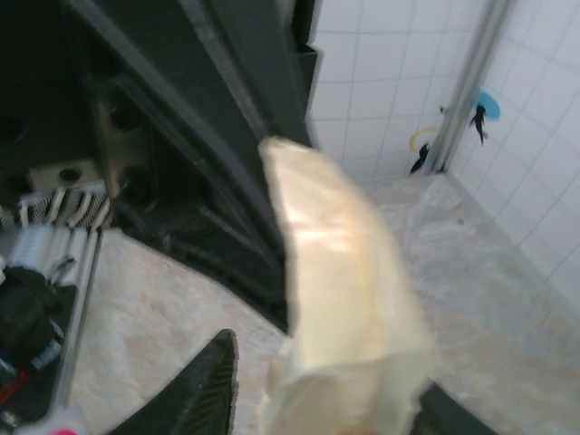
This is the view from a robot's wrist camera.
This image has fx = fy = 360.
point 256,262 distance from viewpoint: 7.7 cm
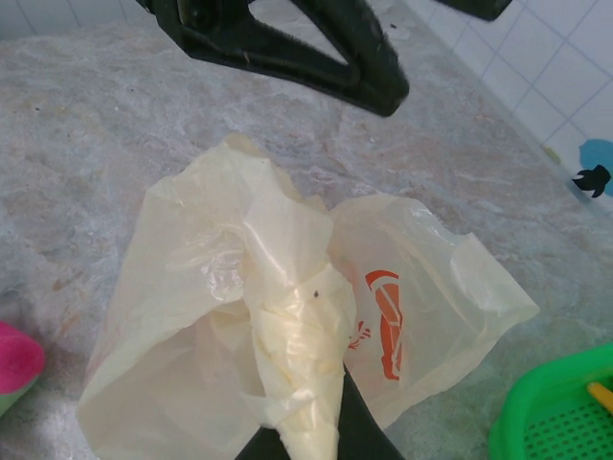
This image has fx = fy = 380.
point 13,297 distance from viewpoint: 35.5 cm
